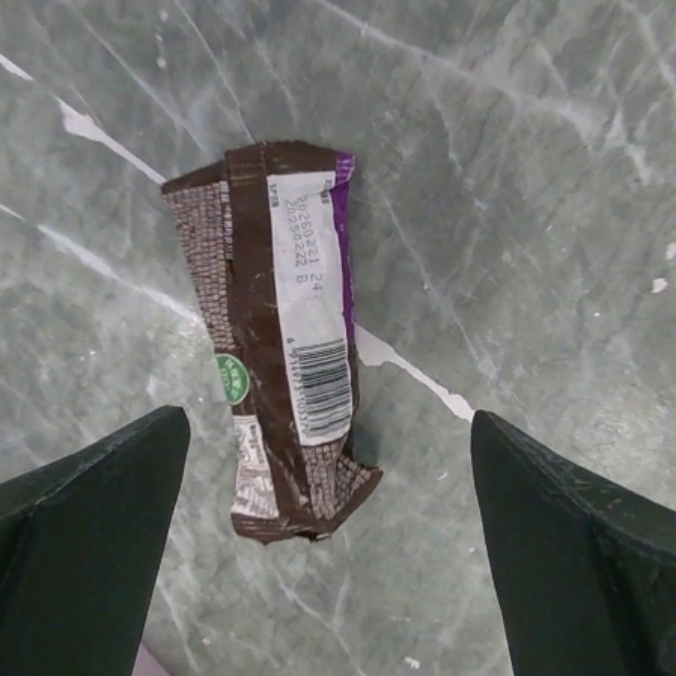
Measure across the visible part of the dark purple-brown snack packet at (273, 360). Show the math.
Actual size ≈ 12.9 cm
Endpoints: (256, 145), (288, 538)
Size in pixels = √((288 - 256)² + (538 - 145)²) = 394 px
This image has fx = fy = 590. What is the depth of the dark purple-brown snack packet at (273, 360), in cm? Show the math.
Distance from the camera = focal length × actual size / size in pixels = 590 × 12.9 / 394 = 19.3 cm
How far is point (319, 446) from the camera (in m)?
0.181
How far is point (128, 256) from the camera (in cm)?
20.5
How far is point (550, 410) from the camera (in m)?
0.196
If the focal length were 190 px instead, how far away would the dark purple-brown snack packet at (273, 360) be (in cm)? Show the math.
Distance from the camera = focal length × actual size / size in pixels = 190 × 12.9 / 394 = 6.2 cm
